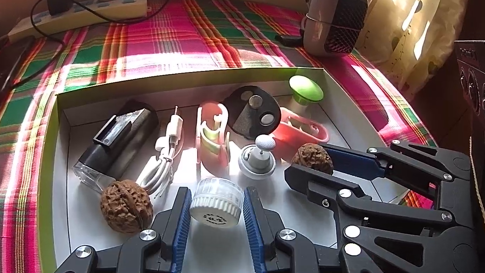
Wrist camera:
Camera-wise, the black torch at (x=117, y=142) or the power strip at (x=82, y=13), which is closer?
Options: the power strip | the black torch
the black torch
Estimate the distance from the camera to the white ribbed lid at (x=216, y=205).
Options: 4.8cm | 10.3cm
10.3cm
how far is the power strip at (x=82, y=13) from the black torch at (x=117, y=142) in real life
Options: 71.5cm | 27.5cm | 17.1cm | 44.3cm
27.5cm
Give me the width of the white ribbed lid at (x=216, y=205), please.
2.6cm
